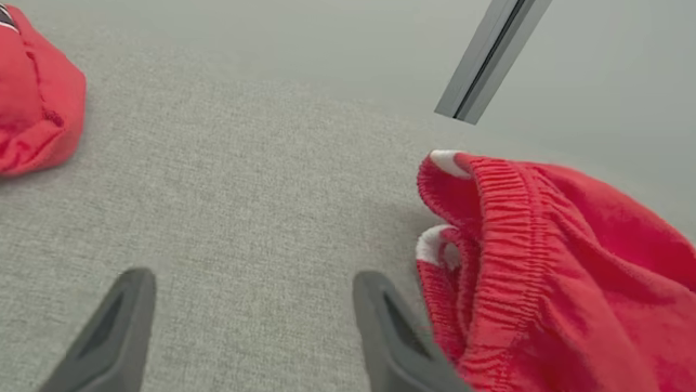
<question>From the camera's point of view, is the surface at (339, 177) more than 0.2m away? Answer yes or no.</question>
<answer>Yes.</answer>
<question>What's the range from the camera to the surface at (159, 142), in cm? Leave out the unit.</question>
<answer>25.1</answer>
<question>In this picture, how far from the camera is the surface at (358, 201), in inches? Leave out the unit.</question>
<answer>10.6</answer>
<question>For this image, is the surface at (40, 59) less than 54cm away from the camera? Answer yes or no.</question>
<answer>Yes.</answer>
